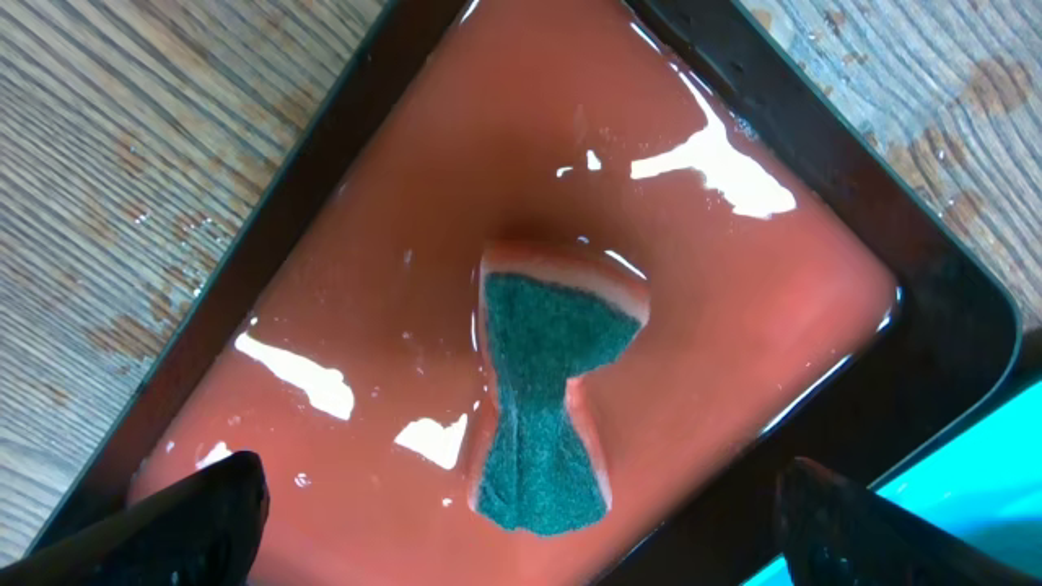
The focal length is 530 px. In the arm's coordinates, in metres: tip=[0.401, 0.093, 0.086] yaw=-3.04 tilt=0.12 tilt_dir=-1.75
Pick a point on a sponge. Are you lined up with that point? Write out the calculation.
Sponge: pixel (546, 389)
Going straight down, the gripper lands at: (513, 340)
Gap right in the picture ≈ 0.010 m
Gap up in the picture ≈ -0.016 m
Picture right, in the arm's axes = (cos(yaw), sin(yaw)) = (cos(-3.04), sin(-3.04)) = (-0.995, -0.101)
Picture up, in the arm's axes = (-sin(yaw), cos(yaw)) = (0.101, -0.995)
Move = gap right * picture right + gap up * picture up = 0.010 * (-0.995, -0.101) + (-0.016) * (0.101, -0.995) = (-0.012, 0.015) m
Target = tip + move = (0.401, 0.093) + (-0.012, 0.015) = (0.389, 0.108) m
Length of the move = sqrt((-0.012)^2 + 0.015^2) = 0.019 m
Lined up (within 0.02 m)? 0.019 < 0.02, so yes
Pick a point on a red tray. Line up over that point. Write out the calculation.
Red tray: pixel (375, 244)
Going straight down, the gripper lands at: (513, 340)
Gap right in the picture ≈ -0.043 m
Gap up in the picture ≈ 0.022 m
Picture right, in the arm's axes = (cos(yaw), sin(yaw)) = (cos(-3.04), sin(-3.04)) = (-0.995, -0.101)
Picture up, in the arm's axes = (-sin(yaw), cos(yaw)) = (0.101, -0.995)
Move = gap right * picture right + gap up * picture up = -0.043 * (-0.995, -0.101) + 0.022 * (0.101, -0.995) = (0.045, -0.018) m
Target = tip + move = (0.401, 0.093) + (0.045, -0.018) = (0.446, 0.075) m
Length of the move = sqrt(0.045^2 + (-0.018)^2) = 0.048 m
Lined up before the move (within 0.02 m)? 0.048 >= 0.02, so no
